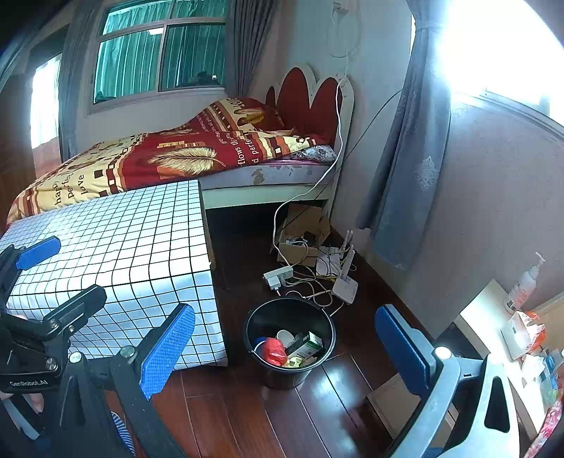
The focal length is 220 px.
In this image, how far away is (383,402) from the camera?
482 millimetres

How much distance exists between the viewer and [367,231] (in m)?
1.044

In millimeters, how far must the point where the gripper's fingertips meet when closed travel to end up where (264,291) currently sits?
852

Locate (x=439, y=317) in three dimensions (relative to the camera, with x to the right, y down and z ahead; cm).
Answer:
(62.4, 29.6, 66.5)

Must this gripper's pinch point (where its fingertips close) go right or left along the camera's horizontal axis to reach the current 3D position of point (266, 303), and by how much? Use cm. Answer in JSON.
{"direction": "left", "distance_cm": 5.0}

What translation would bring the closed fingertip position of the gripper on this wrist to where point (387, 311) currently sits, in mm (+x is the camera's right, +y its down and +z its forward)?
(51, -3, -34)

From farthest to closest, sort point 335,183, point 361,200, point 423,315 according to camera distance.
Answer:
point 335,183 → point 361,200 → point 423,315

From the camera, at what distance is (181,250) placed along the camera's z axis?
43.7 cm

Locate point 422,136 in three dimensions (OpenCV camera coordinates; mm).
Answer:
(416, -321, 492)

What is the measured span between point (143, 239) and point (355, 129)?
1.064 metres

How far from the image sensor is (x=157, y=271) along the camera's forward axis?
1.251 feet

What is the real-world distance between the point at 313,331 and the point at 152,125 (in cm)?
233.1

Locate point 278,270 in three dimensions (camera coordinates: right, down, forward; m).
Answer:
(-0.025, 0.125, 0.982)

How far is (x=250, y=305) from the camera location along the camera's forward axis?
88.2cm

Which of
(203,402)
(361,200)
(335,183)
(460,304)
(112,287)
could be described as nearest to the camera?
(112,287)

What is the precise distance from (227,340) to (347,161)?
1.044 m

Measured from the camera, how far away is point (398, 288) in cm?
88.5

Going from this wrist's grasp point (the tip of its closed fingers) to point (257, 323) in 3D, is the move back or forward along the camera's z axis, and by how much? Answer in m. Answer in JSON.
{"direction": "forward", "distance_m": 0.478}

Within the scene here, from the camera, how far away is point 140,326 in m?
0.423

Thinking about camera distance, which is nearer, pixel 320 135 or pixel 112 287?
pixel 112 287

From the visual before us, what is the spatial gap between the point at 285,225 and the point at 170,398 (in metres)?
1.058

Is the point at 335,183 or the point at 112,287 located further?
the point at 335,183

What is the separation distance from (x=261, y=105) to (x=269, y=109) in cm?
9.3

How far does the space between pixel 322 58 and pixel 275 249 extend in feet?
4.301

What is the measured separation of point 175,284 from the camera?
0.400 metres

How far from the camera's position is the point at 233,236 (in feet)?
4.183

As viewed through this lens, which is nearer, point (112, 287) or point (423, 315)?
point (112, 287)
